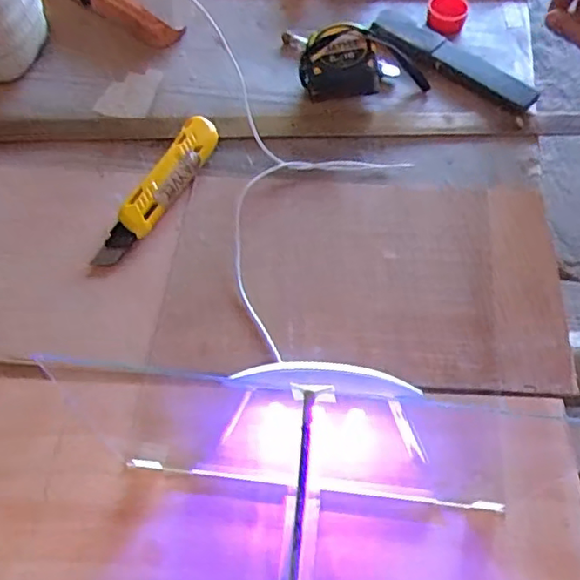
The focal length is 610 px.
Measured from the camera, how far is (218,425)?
1.401ft

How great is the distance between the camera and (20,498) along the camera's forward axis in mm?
401

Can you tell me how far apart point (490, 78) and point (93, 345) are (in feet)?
1.443

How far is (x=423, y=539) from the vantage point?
1.282 ft

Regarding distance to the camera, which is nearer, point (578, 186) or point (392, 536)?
point (392, 536)

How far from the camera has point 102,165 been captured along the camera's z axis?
1.796 feet

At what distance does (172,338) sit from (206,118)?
21.4 cm

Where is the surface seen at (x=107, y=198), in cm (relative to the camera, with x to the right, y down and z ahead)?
(-15.8, -8.0, 52.9)

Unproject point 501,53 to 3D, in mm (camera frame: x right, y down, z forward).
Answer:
(214, -239, 618)

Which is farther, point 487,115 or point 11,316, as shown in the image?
point 487,115

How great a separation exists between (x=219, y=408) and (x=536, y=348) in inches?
9.41

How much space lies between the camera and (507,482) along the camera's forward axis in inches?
16.09

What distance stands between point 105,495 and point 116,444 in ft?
0.114

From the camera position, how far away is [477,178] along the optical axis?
0.539 metres

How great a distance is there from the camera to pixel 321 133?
564 millimetres

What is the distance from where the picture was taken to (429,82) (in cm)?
58.3

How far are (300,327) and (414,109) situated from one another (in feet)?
0.818

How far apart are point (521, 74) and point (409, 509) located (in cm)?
42.9

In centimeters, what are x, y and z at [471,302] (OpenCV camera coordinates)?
(14.3, 1.0, 48.0)

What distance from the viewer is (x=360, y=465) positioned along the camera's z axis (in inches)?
16.30

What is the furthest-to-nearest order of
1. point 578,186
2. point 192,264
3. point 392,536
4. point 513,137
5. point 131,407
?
point 578,186
point 513,137
point 192,264
point 131,407
point 392,536

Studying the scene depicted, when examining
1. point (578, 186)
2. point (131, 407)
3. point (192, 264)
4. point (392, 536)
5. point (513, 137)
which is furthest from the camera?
point (578, 186)

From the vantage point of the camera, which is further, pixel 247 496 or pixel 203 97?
pixel 203 97
